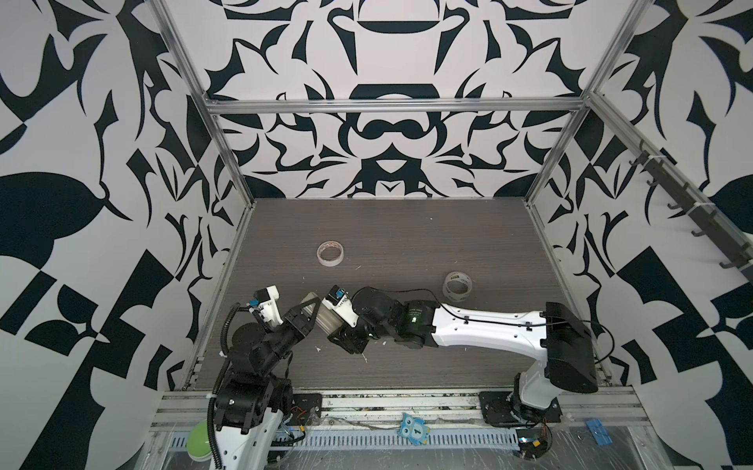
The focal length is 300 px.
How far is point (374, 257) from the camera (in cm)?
105.3
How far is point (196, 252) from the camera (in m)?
0.933
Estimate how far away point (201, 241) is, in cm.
95.8
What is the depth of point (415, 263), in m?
1.043
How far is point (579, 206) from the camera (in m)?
0.990
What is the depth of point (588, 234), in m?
0.945
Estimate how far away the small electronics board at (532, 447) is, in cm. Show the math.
Actual size ≈ 7.0 cm
Edges: (517, 447), (547, 447)
Size in pixels = 547 - 517 = 30 px
Distance from the camera = focal length × actual size / size in pixels = 300 × 7.0 / 30 = 70.0 cm
